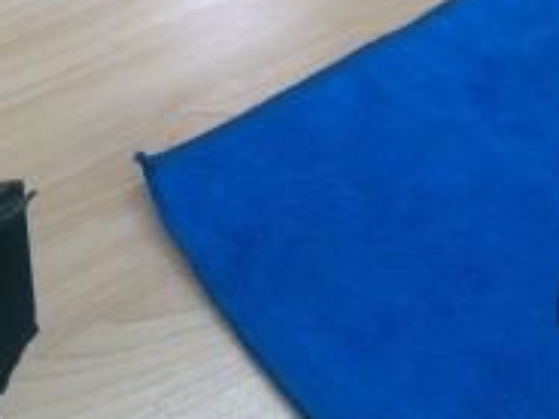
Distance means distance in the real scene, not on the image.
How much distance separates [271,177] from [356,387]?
0.273 ft

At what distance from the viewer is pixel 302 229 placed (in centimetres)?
24.1

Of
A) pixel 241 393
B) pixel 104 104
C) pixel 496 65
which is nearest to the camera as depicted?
pixel 241 393

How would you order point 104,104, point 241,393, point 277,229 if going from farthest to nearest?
point 104,104 → point 277,229 → point 241,393

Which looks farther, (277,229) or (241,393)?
(277,229)

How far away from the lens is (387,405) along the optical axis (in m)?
0.209

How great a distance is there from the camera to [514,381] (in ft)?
0.712

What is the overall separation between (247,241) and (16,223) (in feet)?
0.498

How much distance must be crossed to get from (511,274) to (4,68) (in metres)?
0.216

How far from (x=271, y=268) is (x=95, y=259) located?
6.1cm

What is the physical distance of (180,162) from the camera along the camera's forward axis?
248 mm

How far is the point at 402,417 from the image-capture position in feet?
0.680

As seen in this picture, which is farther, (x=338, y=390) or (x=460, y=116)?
(x=460, y=116)

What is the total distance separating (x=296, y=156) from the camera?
259mm

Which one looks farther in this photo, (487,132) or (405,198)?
(487,132)

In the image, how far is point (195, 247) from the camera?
0.228 m

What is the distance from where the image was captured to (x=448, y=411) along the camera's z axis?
209 mm

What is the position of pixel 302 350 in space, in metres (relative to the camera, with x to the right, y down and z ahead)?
(0.007, 0.045, 0.215)

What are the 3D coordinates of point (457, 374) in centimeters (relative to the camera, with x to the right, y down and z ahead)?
(5.6, 5.2, 21.6)

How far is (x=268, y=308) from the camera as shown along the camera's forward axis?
221mm

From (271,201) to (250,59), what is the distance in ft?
0.250

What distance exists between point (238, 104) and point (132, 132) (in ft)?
0.149

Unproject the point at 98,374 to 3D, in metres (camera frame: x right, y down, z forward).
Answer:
(-0.056, 0.051, 0.203)
